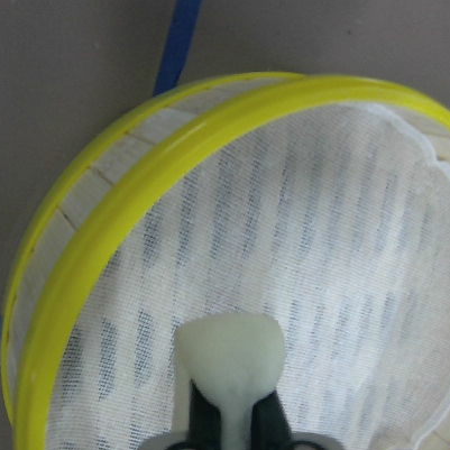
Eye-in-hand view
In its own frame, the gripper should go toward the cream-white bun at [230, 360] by 0.00 m to the left and 0.02 m up.
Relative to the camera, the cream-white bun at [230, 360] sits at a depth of 0.14 m.
